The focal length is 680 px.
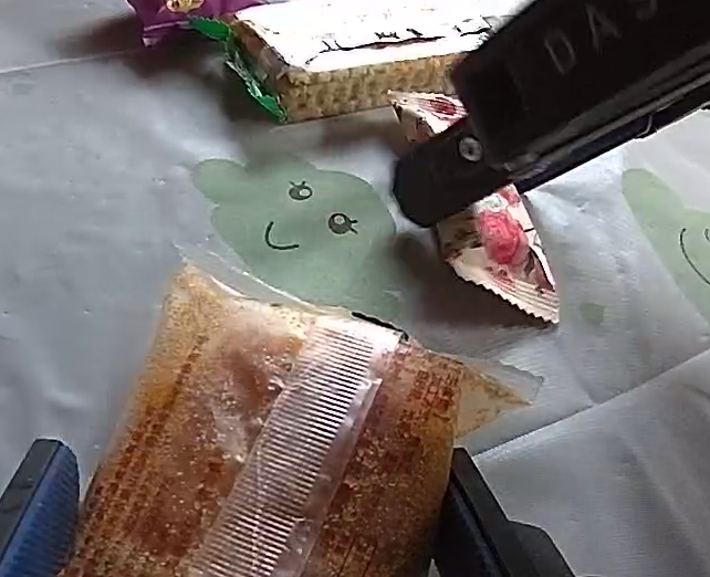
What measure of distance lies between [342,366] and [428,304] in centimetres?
5.3

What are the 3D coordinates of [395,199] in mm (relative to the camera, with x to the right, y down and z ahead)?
(10, -22, 167)

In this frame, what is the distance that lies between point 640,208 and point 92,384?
167mm

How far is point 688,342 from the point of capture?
166mm

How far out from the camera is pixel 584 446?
0.459 feet

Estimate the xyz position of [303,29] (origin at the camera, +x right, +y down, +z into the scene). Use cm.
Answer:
(-1.5, -8.3, 20.6)

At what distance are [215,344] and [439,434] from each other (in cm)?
4.1

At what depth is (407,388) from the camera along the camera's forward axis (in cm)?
11.1

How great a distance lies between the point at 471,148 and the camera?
14.2 cm

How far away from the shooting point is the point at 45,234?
153 mm

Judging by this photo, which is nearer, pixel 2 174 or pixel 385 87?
pixel 2 174

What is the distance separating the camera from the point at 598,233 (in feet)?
0.618

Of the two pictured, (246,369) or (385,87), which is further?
(385,87)

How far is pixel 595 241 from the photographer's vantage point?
7.31 inches

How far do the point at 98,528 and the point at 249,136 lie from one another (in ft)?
0.410

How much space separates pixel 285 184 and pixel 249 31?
59 mm

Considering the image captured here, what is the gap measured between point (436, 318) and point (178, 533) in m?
0.082

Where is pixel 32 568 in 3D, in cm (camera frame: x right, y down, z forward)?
(-4.3, 4.0, 8.1)

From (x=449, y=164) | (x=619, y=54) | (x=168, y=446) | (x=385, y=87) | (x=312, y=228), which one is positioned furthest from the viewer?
(x=385, y=87)

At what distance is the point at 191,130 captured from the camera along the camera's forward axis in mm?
188

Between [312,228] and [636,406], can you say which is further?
[312,228]

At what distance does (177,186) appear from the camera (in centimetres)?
17.2

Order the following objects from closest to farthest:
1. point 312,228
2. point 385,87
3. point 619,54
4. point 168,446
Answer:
1. point 619,54
2. point 168,446
3. point 312,228
4. point 385,87
